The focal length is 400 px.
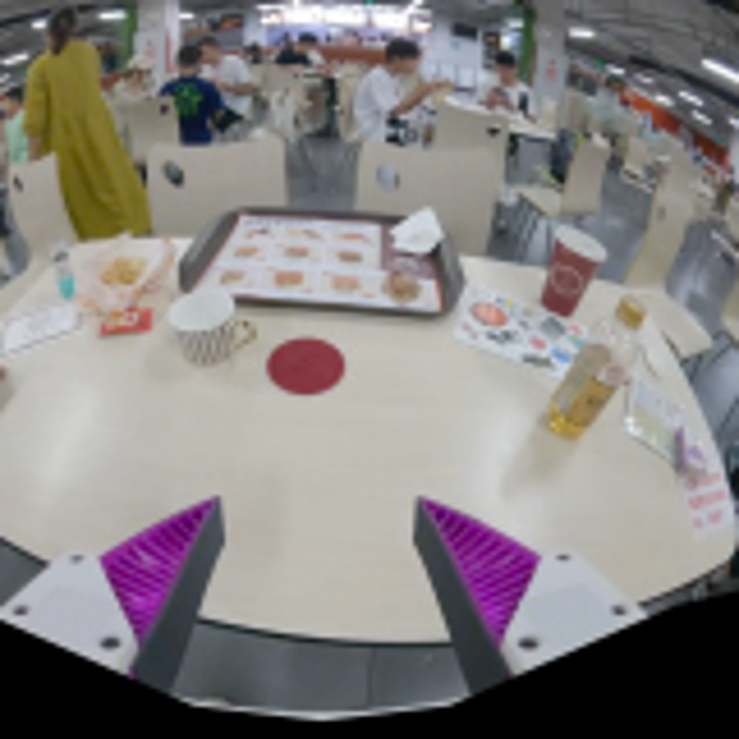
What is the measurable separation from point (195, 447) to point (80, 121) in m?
1.107

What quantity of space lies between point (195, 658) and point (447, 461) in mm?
862

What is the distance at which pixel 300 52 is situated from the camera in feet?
10.882

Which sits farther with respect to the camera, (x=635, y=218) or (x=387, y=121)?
(x=635, y=218)

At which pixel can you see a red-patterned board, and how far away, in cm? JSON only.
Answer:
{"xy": [314, 263], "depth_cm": 60.5}

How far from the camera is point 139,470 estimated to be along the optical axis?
0.341 m

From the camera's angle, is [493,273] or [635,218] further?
[635,218]

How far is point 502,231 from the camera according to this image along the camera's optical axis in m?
2.599

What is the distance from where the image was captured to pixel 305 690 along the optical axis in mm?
712

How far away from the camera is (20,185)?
88.0 centimetres

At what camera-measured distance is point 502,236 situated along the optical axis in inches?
99.66

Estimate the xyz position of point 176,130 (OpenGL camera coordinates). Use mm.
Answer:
(-1007, 1295, -1696)

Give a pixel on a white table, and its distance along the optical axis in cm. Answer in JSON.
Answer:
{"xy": [314, 488], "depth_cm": 35.8}

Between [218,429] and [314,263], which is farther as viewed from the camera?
[314,263]

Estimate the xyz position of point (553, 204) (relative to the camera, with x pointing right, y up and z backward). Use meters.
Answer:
(0.990, 0.848, -1.822)

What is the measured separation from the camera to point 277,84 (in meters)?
3.054

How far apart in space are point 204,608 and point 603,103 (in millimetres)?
7392

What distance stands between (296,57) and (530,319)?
14.620 ft

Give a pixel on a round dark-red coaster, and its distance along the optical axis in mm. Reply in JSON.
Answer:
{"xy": [305, 364], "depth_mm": 465}

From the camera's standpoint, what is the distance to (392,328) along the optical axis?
20.81 inches

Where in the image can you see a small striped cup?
(208,323)

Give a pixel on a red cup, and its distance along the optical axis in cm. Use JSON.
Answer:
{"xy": [571, 273], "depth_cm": 53.7}
